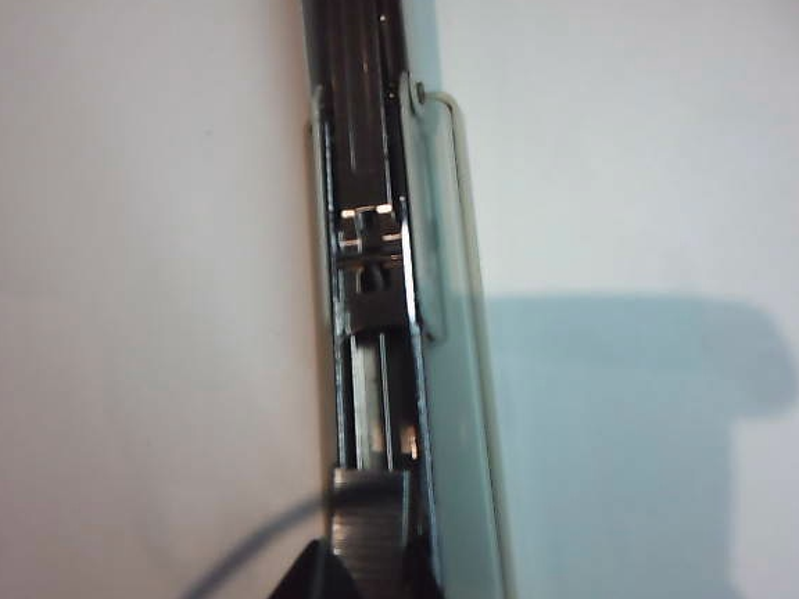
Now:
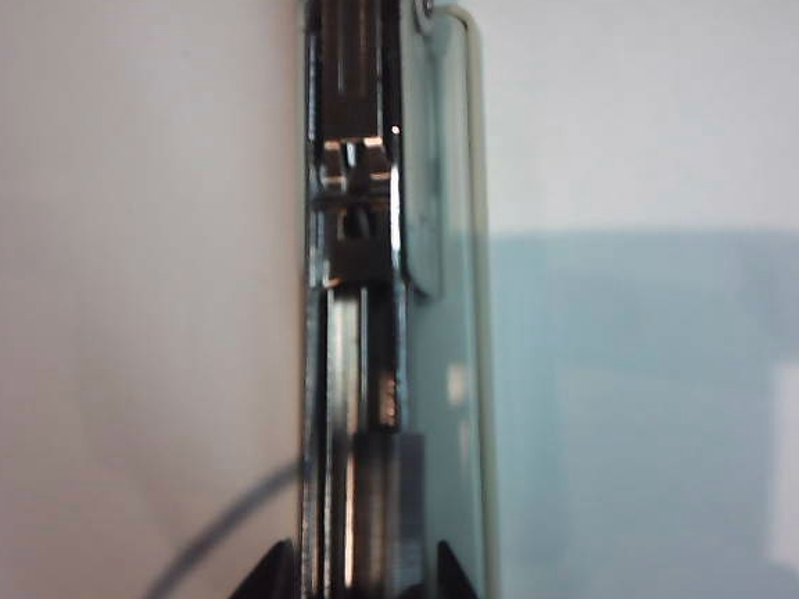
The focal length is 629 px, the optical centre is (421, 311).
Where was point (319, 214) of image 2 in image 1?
[339, 272]
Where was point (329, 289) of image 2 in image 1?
[351, 335]
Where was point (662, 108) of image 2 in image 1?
[627, 183]
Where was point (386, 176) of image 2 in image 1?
[397, 237]
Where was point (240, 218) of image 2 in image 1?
[260, 274]
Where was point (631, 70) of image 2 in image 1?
[601, 150]
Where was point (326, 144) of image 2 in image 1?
[343, 213]
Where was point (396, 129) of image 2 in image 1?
[402, 197]
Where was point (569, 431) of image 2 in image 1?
[555, 463]
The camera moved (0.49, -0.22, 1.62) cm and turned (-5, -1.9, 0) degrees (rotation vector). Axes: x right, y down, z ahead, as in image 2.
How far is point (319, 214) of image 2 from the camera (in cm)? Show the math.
Same point in image 1: (339, 272)
Lens distortion: small
Without the rotation = (339, 272) rotated by (5, 1.9, 0) degrees = (359, 217)
Disparity in x = 359 - 319 = 40 px
Pixels from centre = 359 - 421 = -62 px
Depth = (focal length * move right - pixels from centre * move ahead) / disparity = (629 * 0.49 - (-62) * 1.62) / 40 = (308.21 - (-100.44)) / 40 = 408.65 / 40 = 10.2 cm
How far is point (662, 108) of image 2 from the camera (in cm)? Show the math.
Same point in image 1: (627, 183)
Lens distortion: small
Without the rotation = (627, 183) rotated by (5, 1.9, 0) degrees = (655, 123)
Disparity in y = 123 - 108 = 15 px
Pixels from centre = 123 - 311 = -188 px
Depth = (focal length * move down - pixels from centre * move ahead) / disparity = (629 * (-0.22) - (-188) * 1.62) / 15 = (-138.38 - (-304.56)) / 15 = 166.18 / 15 = 11.1 cm
